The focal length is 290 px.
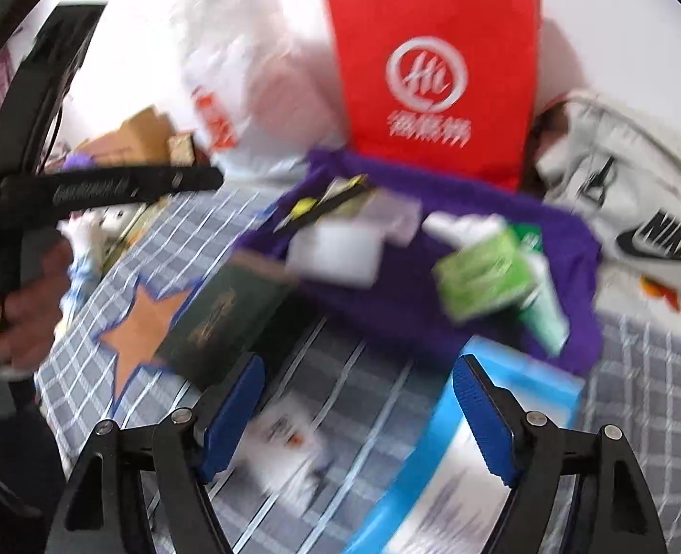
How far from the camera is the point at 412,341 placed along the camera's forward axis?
0.663 ft

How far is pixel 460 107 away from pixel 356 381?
288mm

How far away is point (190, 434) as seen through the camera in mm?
61

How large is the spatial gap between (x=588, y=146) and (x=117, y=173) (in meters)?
0.39

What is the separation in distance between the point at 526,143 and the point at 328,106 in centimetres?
26.8

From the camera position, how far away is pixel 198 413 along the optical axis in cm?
6.8

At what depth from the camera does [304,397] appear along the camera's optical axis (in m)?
0.22

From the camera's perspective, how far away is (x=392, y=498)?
0.396ft

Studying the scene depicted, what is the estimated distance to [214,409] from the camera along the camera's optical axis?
0.230 feet

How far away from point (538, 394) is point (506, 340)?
84mm

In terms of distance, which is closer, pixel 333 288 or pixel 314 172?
pixel 333 288

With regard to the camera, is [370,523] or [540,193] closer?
[370,523]

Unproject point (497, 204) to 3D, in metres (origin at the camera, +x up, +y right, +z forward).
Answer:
(0.084, 0.178, 0.295)

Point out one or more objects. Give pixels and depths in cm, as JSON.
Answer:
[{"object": "blue tissue pack", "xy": [472, 470], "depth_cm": 11.9}]

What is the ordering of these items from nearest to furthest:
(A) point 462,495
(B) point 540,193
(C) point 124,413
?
(A) point 462,495
(C) point 124,413
(B) point 540,193

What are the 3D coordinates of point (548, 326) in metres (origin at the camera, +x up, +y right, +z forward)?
(-0.040, 0.166, 0.190)

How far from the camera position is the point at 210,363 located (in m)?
0.18

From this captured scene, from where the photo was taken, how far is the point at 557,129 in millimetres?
248
